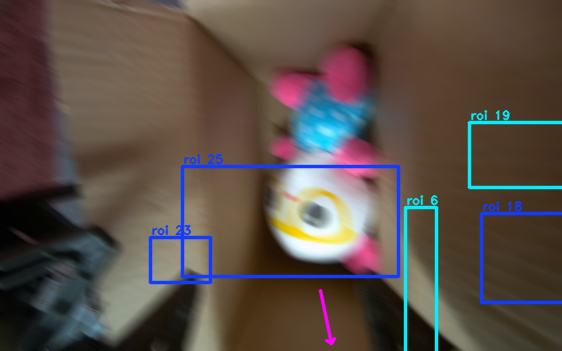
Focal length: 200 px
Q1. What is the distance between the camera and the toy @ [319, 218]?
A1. It's about 0.181 m away.

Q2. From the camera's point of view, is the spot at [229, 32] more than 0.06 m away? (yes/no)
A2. yes

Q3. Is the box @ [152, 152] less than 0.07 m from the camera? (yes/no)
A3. no

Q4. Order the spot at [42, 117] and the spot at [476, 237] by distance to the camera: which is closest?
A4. It's the spot at [476, 237].

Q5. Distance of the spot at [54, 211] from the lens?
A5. I'd say 0.160 m.

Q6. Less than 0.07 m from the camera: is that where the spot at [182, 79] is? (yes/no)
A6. no

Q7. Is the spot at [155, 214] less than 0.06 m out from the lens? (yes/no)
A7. no

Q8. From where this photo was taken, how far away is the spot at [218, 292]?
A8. Looks like 0.153 m.

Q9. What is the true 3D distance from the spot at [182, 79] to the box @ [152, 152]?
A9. I'd say 0.047 m.

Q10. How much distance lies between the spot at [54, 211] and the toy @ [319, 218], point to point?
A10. About 0.220 m.

